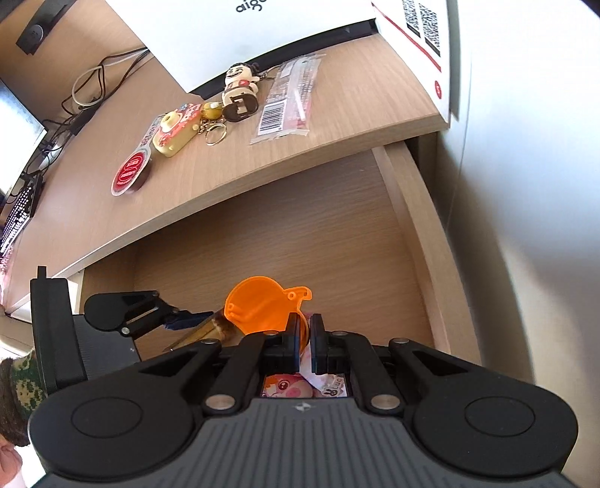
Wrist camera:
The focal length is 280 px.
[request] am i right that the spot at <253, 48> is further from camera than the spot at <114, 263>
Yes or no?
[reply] No.
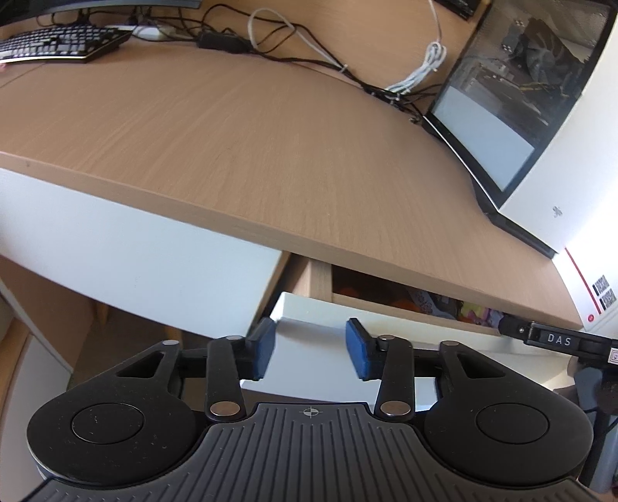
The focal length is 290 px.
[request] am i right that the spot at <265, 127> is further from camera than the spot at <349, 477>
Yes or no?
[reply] Yes.
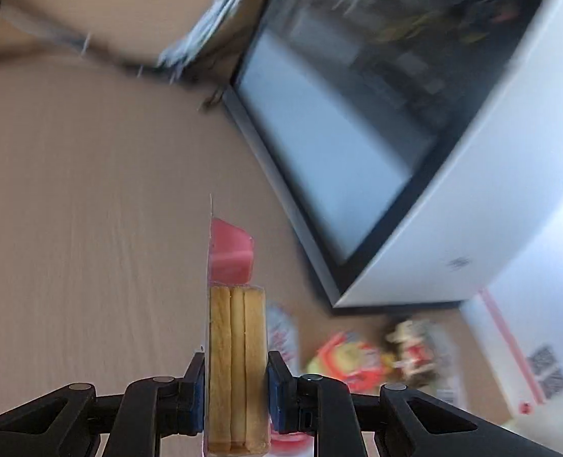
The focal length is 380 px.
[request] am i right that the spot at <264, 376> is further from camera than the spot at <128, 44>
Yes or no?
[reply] No.
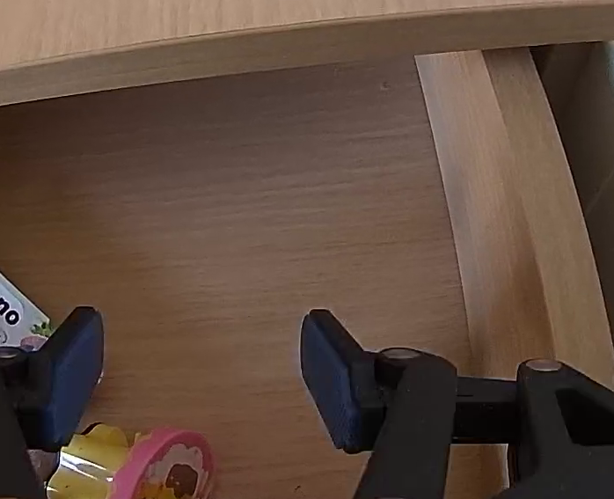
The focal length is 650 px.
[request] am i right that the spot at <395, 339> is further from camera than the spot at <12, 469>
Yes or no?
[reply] Yes.
